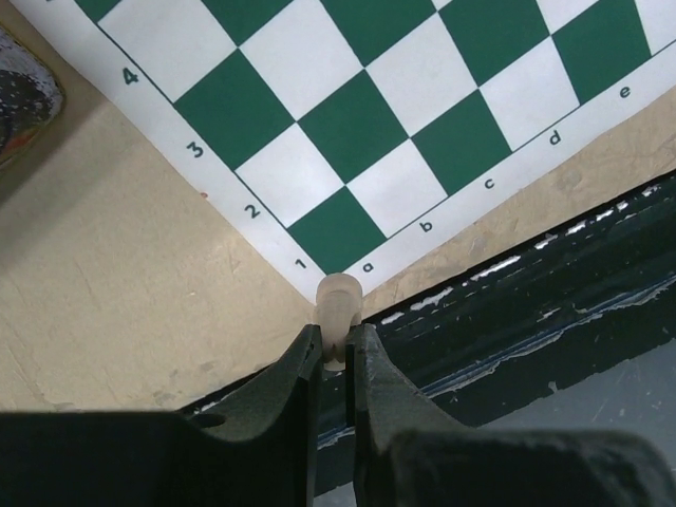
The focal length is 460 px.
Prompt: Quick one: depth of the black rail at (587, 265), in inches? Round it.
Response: 10

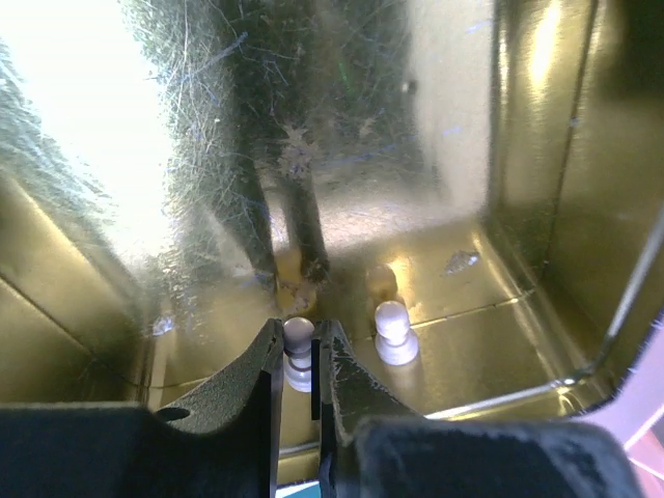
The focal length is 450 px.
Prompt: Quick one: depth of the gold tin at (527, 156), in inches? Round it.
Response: 5

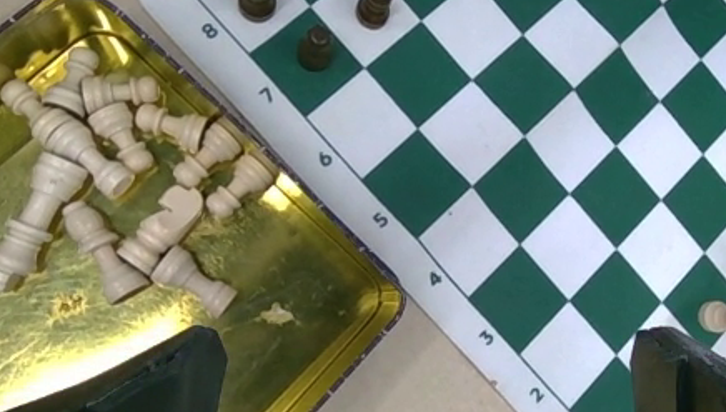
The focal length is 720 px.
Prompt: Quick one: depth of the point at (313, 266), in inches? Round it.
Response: 13

